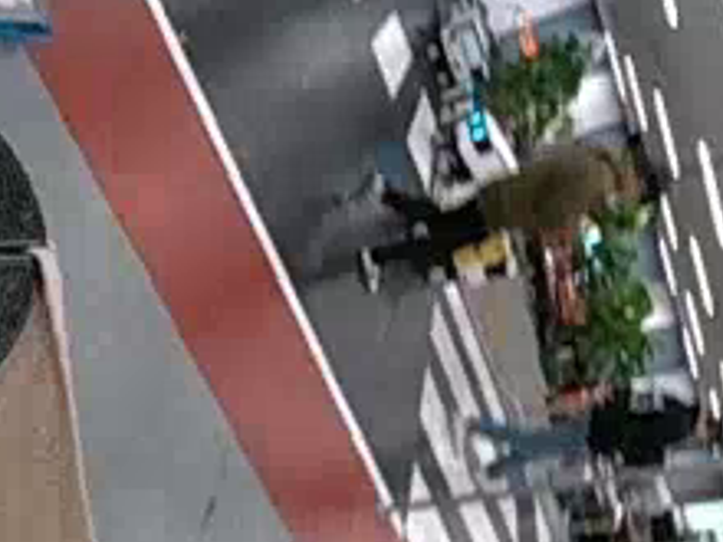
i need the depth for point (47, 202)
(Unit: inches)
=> 70.2 in
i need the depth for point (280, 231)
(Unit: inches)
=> 128.4 in
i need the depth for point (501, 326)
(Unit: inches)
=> 334.2 in
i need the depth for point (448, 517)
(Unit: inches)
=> 178.5 in
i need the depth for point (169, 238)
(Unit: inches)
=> 91.2 in
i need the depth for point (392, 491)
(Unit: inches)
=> 146.3 in
